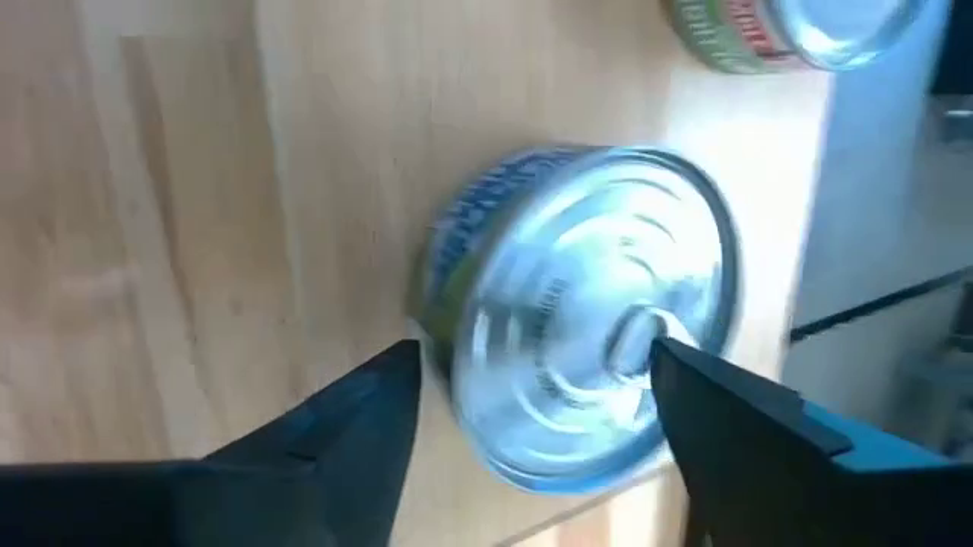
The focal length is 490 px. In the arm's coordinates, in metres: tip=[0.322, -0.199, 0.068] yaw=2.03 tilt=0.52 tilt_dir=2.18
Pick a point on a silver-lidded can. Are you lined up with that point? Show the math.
Silver-lidded can: pixel (583, 266)
Where the gripper would land: (531, 348)
Error right in the picture ~ 0.014 m
Error up in the picture ~ 0.018 m
Picture right, in the arm's axes = (cos(yaw), sin(yaw)) = (cos(2.03), sin(2.03)) = (-0.443, 0.896)
Picture up, in the arm's axes = (-sin(yaw), cos(yaw)) = (-0.896, -0.443)
Move = error right * picture right + error up * picture up = 0.014 * (-0.443, 0.896) + 0.018 * (-0.896, -0.443) = (-0.022, 0.005) m
New position = tip + move = (0.322, -0.199) + (-0.022, 0.005) = (0.300, -0.194) m
Length of the move = sqrt((-0.022)**2 + 0.005**2) = 0.023 m
Lined up (within 0.02 m)? 0.023 >= 0.02, so no
